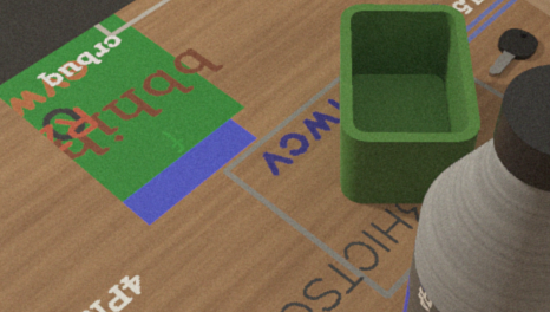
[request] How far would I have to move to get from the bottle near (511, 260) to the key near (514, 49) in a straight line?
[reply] Roughly 25.9 centimetres.
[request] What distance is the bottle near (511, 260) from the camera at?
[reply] Roughly 18.9 centimetres.
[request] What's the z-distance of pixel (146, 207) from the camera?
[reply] Roughly 37.2 centimetres.
